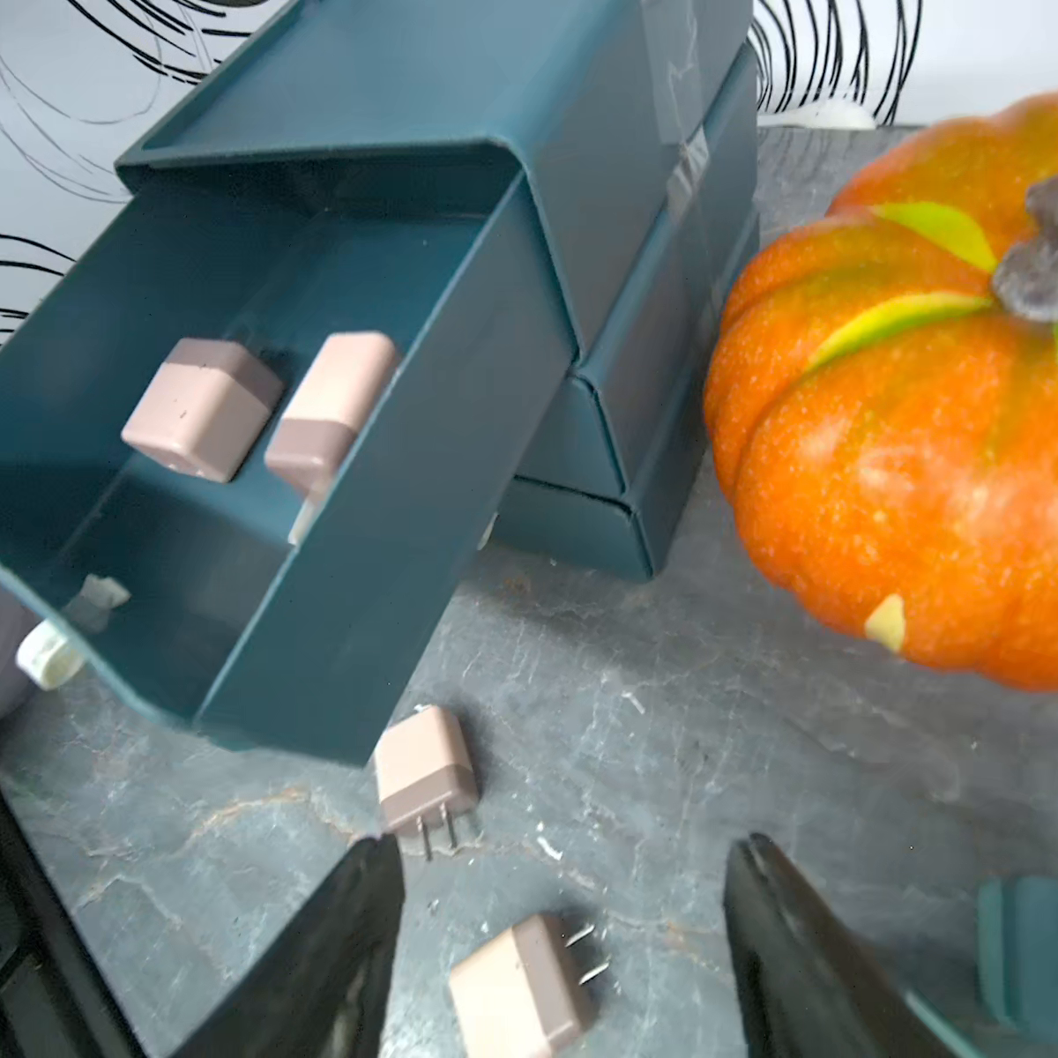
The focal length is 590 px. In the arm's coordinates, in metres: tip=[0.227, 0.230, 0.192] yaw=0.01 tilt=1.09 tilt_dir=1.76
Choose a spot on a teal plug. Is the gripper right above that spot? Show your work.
Teal plug: at (1051, 953)
Spot straight below the gripper: (711, 921)
Offset right in the image: about 0.103 m
Offset up in the image: about -0.010 m
Image right, in the arm's axes = (cos(yaw), sin(yaw)) = (cos(0.01), sin(0.01)) = (1.000, 0.010)
Image up, in the arm's axes = (-sin(yaw), cos(yaw)) = (-0.010, 1.000)
Move = offset right * image right + offset up * image up = 0.103 * (1.000, 0.010) + (-0.010) * (-0.010, 1.000) = (0.103, -0.009) m
New position = tip + move = (0.227, 0.230) + (0.103, -0.009) = (0.330, 0.221) m
Distance to move = sqrt(0.103^2 + (-0.009)^2) = 0.103 m
Lined up (within 0.02 m)? 0.103 >= 0.02, so no
